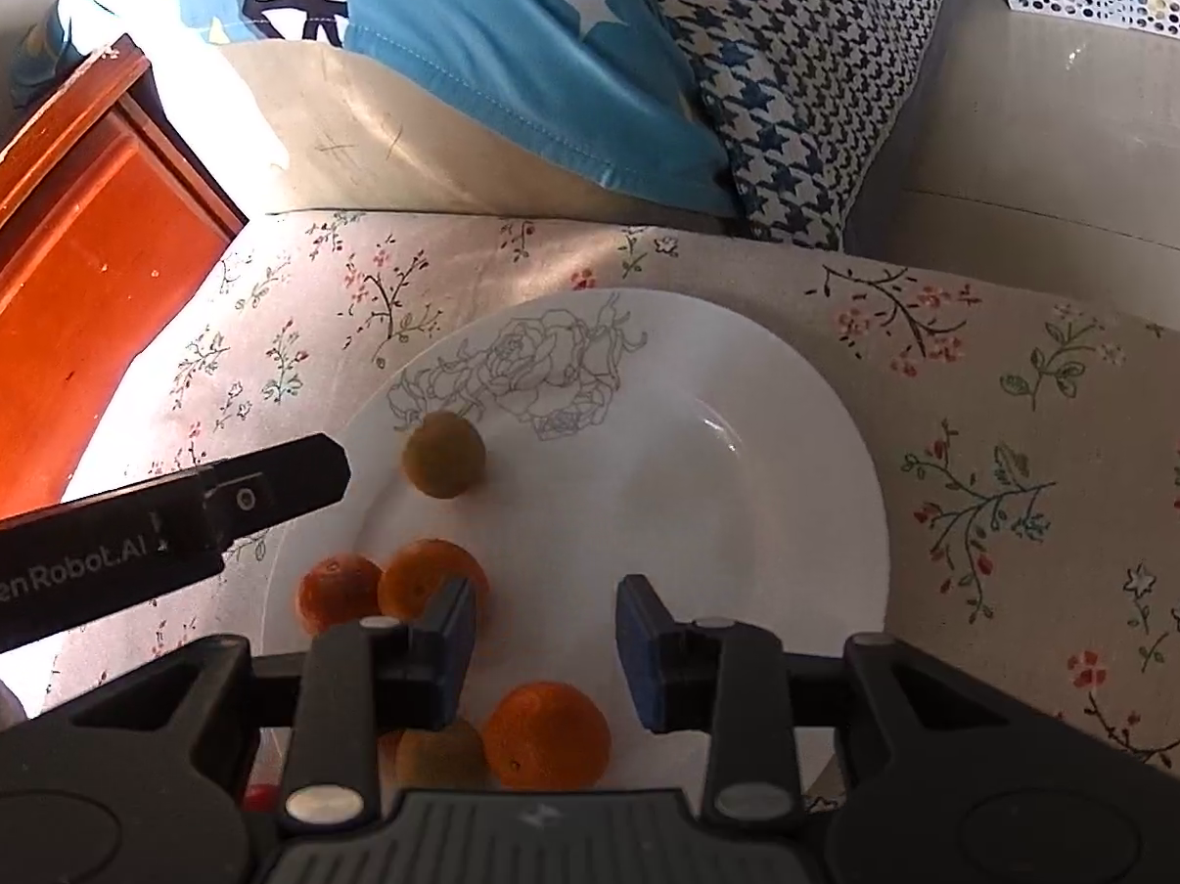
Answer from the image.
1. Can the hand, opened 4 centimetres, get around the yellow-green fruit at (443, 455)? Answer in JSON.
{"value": true}
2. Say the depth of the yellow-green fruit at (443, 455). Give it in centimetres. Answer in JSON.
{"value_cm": 23.4}
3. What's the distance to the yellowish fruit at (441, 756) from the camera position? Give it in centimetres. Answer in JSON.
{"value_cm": 17.5}
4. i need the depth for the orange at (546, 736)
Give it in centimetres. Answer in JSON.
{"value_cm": 16.3}
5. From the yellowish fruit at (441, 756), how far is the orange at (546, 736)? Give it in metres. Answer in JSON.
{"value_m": 0.032}
